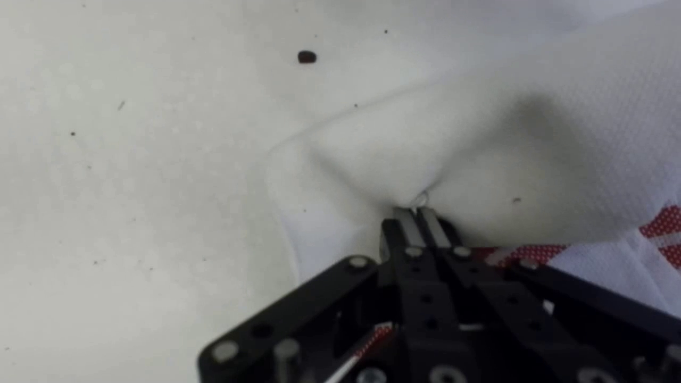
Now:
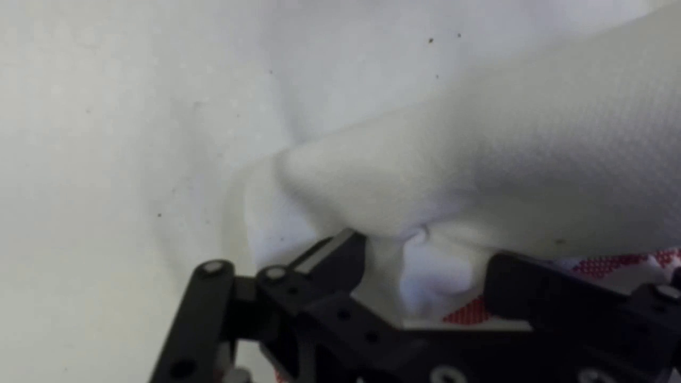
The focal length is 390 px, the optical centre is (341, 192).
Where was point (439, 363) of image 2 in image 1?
on the gripper
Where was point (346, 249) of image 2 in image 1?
moved
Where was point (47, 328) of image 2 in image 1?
out of view
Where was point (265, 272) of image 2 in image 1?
on the gripper
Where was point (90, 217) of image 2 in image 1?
out of view
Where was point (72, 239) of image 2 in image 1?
out of view
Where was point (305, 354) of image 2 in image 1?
on the gripper
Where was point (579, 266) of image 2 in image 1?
on the gripper
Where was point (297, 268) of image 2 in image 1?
on the gripper
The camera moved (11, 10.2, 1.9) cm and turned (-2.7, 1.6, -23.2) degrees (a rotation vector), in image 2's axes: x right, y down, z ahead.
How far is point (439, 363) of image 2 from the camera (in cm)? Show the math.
Match in image 1: it moves with the camera, so can't triangulate
Depth ≈ 7.5 cm
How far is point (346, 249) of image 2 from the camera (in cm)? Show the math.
Match in image 1: it moved, so can't triangulate
Depth ≈ 13.5 cm
